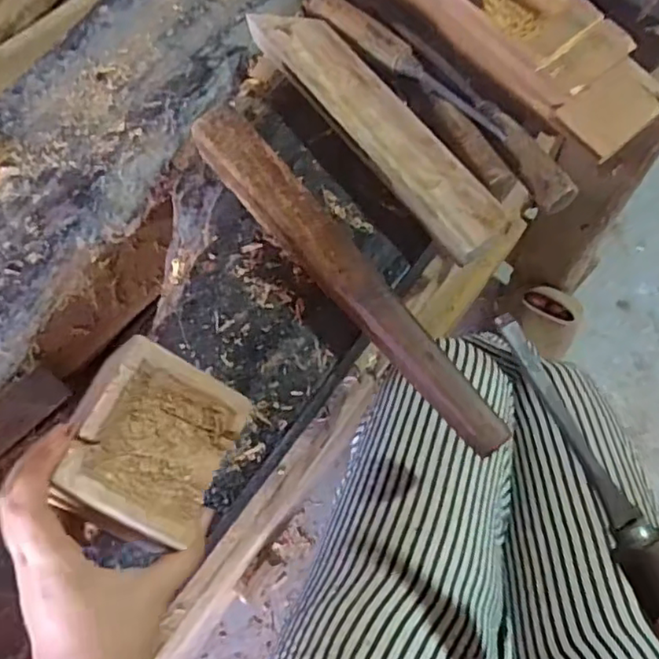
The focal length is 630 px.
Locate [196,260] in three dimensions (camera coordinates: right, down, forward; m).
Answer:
(-0.107, -0.056, 0.509)

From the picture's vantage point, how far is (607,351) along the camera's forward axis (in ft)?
3.893

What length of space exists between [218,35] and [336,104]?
15.0 cm

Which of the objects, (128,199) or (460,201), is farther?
(128,199)

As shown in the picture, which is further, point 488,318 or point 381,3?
point 488,318

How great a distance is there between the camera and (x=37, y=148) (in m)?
0.544

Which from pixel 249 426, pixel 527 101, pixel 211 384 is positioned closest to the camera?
pixel 211 384

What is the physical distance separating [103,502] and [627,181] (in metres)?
0.650

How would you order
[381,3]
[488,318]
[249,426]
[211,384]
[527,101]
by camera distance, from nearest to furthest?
1. [211,384]
2. [249,426]
3. [527,101]
4. [381,3]
5. [488,318]

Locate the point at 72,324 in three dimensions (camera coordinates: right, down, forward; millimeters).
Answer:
(-392, -8, 958)

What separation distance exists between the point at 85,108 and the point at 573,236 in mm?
634

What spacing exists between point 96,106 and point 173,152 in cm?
7.8

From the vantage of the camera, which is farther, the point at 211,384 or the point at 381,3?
the point at 381,3

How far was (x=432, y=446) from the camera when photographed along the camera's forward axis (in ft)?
1.730

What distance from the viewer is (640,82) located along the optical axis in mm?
502

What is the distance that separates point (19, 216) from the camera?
52.8cm

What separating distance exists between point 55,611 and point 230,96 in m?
0.438

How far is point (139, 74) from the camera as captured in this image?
564 millimetres

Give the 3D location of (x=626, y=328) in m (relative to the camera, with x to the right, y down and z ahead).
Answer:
(0.562, -0.002, 1.189)

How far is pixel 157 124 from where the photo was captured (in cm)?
55.3

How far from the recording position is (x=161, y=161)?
1.818 feet

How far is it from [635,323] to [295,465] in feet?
2.985

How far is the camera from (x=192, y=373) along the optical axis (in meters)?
0.388
